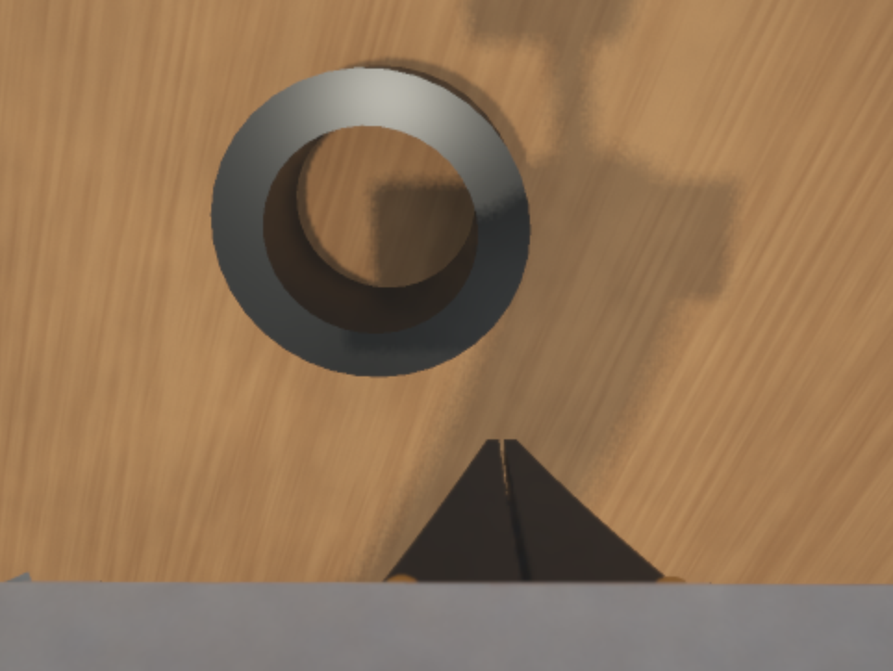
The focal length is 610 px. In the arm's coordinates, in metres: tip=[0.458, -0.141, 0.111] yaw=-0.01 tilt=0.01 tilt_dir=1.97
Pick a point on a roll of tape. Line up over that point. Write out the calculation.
Roll of tape: at (334, 301)
Spot straight below the gripper: (484, 294)
Offset right in the image ≈ -0.059 m
Offset up in the image ≈ -0.011 m
Image right, in the arm's axes = (cos(yaw), sin(yaw)) = (cos(-0.01), sin(-0.01)) = (1.000, -0.010)
Image up, in the arm's axes = (-sin(yaw), cos(yaw)) = (0.010, 1.000)
Move = offset right × image right + offset up × image up = -0.059 × (1.000, -0.010) + (-0.011) × (0.010, 1.000) = (-0.059, -0.010) m
Goal = tip + move = (0.458, -0.141) + (-0.059, -0.010) = (0.399, -0.151) m
Distance to move = √((-0.059)² + (-0.010)²) = 0.060 m
Lined up to begin with (within 0.02 m)? 0.060 ≥ 0.02, so no
